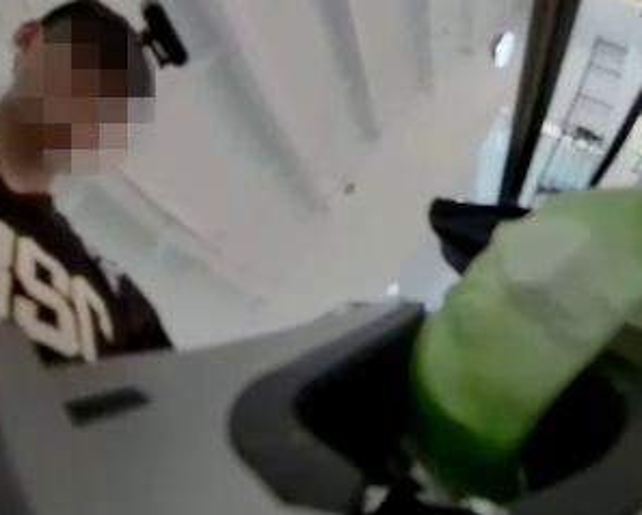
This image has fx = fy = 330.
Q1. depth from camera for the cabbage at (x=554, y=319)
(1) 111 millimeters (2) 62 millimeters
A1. (2)

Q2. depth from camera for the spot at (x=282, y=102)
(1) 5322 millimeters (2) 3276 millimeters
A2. (2)

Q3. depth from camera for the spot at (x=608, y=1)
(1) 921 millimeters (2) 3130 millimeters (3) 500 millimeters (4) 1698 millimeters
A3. (2)

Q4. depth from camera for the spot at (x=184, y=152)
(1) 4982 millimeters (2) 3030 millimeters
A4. (2)

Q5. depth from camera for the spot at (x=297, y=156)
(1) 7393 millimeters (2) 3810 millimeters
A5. (2)

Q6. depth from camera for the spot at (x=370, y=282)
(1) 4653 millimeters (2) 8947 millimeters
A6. (1)

